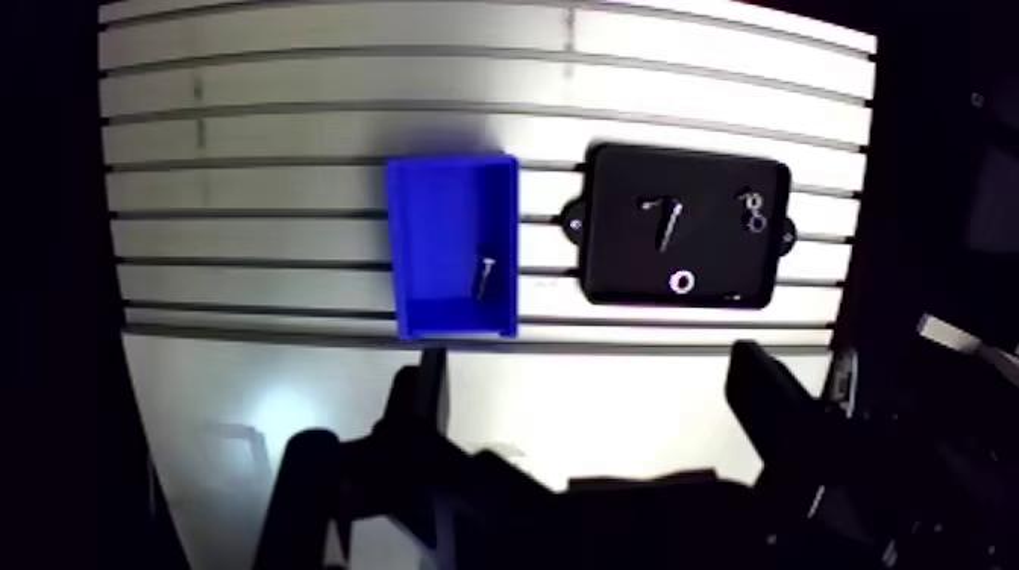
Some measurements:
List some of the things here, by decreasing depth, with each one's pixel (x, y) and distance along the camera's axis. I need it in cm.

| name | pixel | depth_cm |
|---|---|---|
| metal ring | [683, 281] | 54.8 |
| blue plastic bin | [454, 220] | 52.8 |

